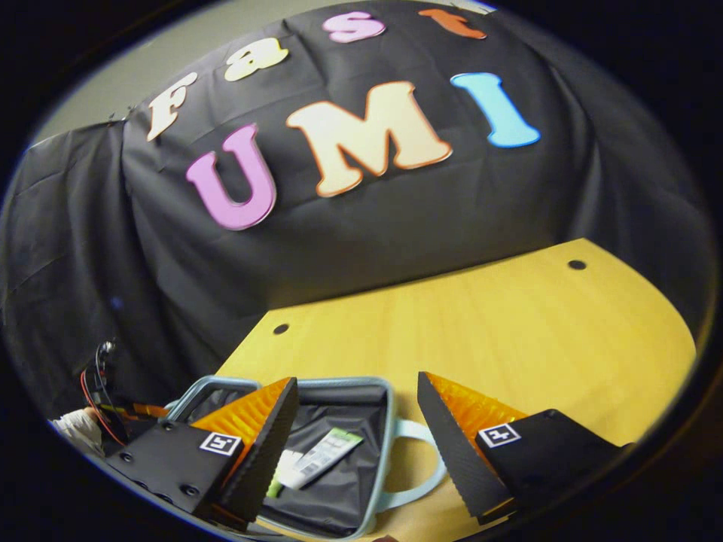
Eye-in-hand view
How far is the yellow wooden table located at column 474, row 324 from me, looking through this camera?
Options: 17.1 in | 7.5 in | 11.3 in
17.1 in
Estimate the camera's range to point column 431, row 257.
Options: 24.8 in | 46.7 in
24.8 in
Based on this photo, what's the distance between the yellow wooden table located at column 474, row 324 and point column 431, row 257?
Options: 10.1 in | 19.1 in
10.1 in
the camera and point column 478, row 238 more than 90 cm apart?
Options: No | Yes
No
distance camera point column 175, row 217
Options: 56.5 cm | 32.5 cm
56.5 cm
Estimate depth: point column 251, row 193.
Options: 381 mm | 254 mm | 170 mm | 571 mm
571 mm
